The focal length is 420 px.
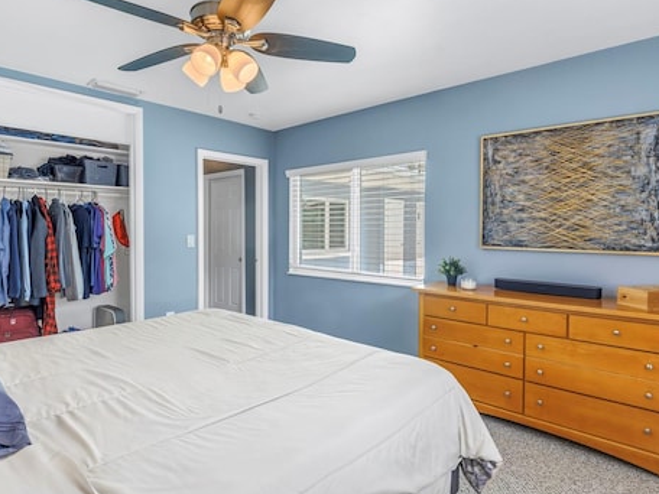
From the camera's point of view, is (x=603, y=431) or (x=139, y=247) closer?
(x=603, y=431)

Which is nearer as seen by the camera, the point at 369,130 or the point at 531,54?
the point at 531,54

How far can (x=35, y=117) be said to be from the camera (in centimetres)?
329

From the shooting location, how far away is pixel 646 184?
259 centimetres

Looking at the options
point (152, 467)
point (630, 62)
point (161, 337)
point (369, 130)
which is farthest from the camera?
point (369, 130)

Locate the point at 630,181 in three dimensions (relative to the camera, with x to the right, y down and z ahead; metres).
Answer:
(1.87, -0.40, 2.64)

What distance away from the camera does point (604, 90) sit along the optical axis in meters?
2.79

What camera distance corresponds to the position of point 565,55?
2891 mm

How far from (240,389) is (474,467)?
40.7 inches

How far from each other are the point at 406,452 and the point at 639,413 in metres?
1.68

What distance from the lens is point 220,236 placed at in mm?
5775

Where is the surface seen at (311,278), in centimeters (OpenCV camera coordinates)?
(-20, 35, 465)

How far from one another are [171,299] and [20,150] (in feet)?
5.65

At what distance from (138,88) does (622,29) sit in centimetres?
346

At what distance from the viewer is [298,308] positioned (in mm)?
4788

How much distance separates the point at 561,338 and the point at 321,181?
284 cm

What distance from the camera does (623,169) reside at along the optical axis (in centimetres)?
267

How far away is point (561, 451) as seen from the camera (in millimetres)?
2493

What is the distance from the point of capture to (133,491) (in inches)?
36.0

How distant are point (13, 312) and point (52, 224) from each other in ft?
2.40

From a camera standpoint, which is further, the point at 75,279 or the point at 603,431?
the point at 75,279

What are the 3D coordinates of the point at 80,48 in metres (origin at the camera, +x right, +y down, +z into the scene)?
(-1.64, -1.30, 2.83)

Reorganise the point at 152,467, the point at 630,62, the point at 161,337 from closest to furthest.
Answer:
the point at 152,467 < the point at 161,337 < the point at 630,62
